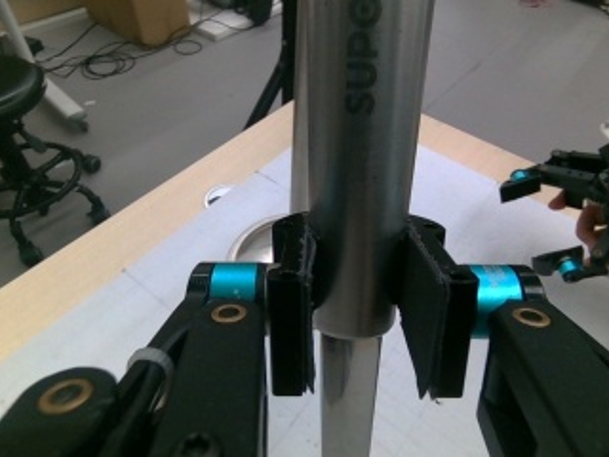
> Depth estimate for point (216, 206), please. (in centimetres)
49.2 centimetres
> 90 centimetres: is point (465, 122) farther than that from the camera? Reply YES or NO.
YES
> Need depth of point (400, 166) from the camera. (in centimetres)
8.7 centimetres
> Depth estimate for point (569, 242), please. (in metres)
0.482 metres
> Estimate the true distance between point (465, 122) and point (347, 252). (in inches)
72.1 inches
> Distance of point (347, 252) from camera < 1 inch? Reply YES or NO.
NO
